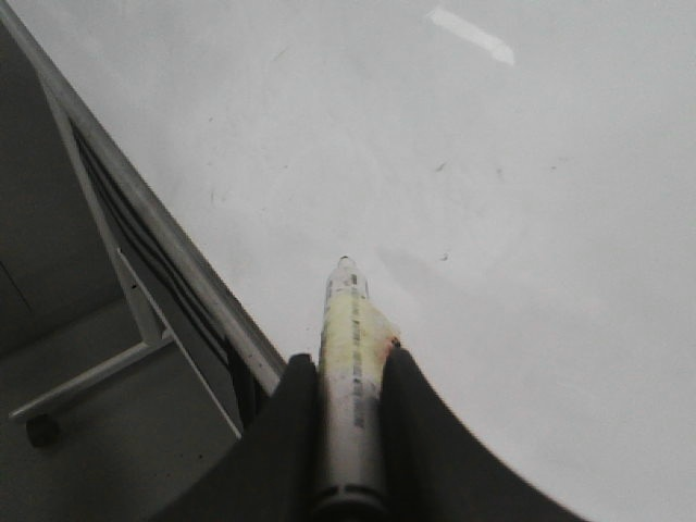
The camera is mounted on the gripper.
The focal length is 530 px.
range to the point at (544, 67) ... 7.7in
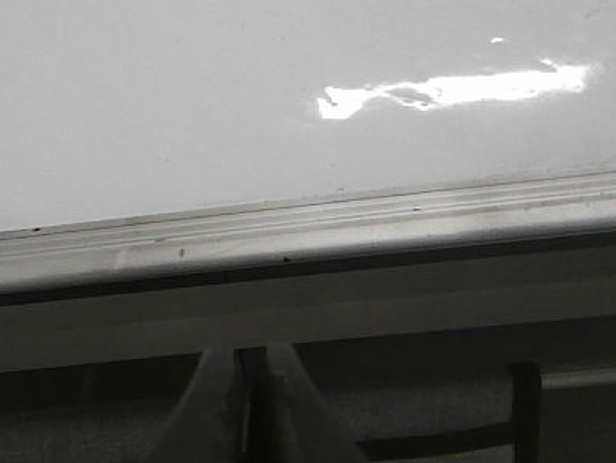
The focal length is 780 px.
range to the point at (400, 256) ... 10.1in
